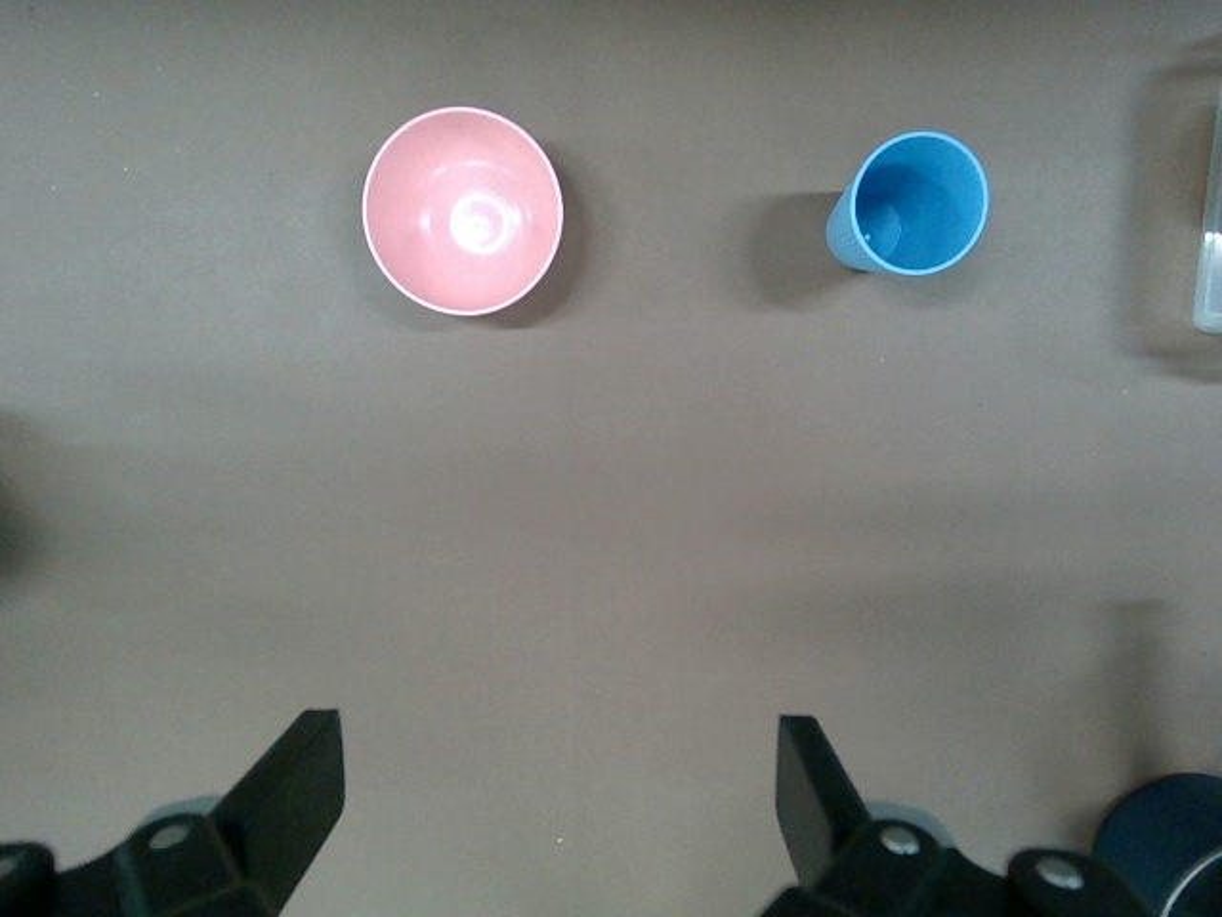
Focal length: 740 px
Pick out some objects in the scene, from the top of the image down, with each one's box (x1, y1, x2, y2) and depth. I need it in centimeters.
- pink bowl: [363, 107, 563, 315]; 53.8 cm
- light blue cup: [827, 132, 989, 275]; 50.6 cm
- dark blue cup: [1092, 774, 1222, 917]; 54.1 cm

